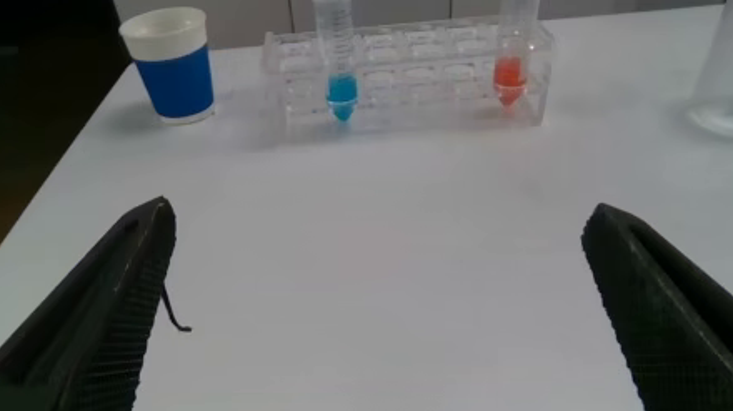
**Question:** How wide do my fingers need to spread to hold the blue-and-white paper cup? Give it in inches.
**Answer:** approximately 2.5 inches

**Question:** Need the blue-and-white paper cup's length. Give it in inches.
**Answer:** approximately 4.2 inches

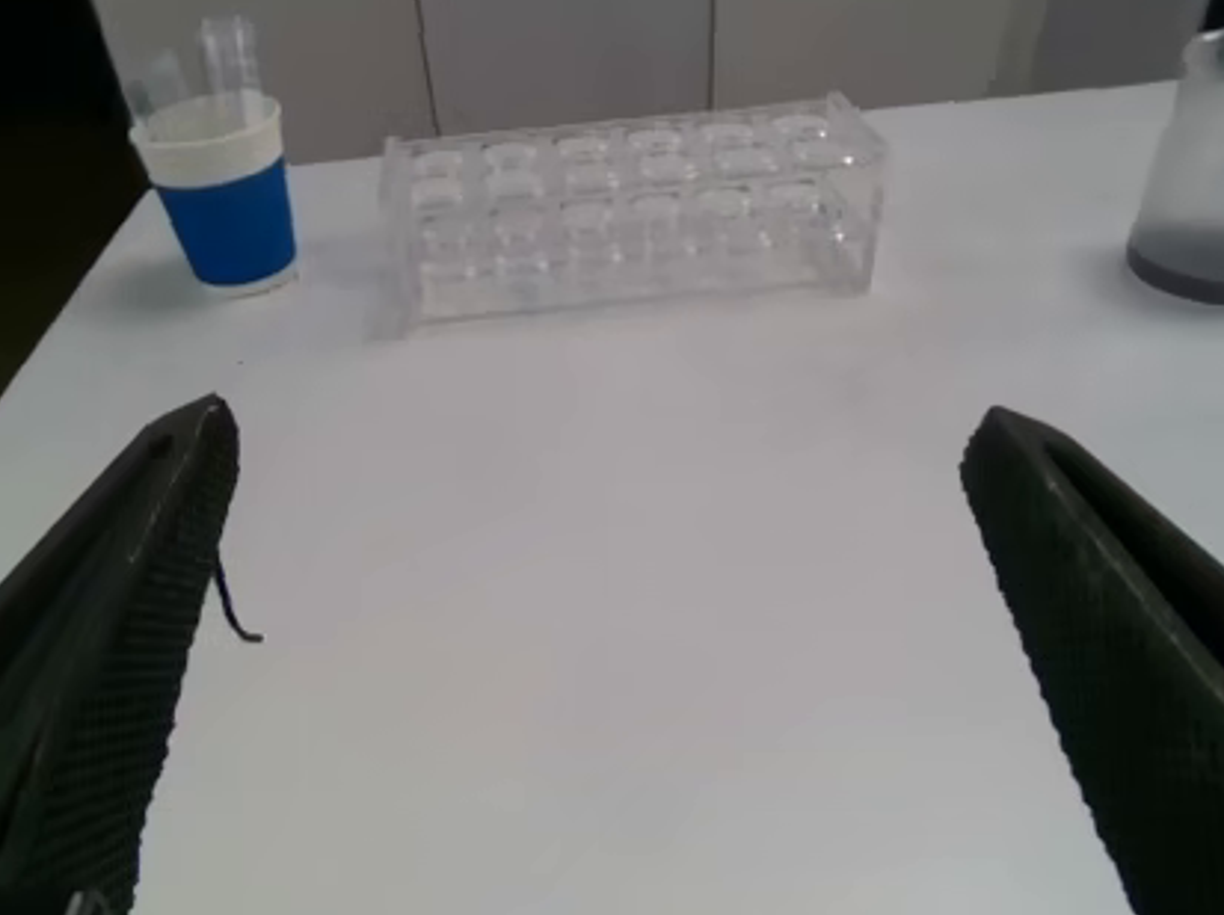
**Question:** How wide do my fingers need to spread to hold the paper cup? Give it in inches.
**Answer:** approximately 2.5 inches

**Question:** Need the paper cup's length. Give it in inches.
**Answer:** approximately 4.0 inches

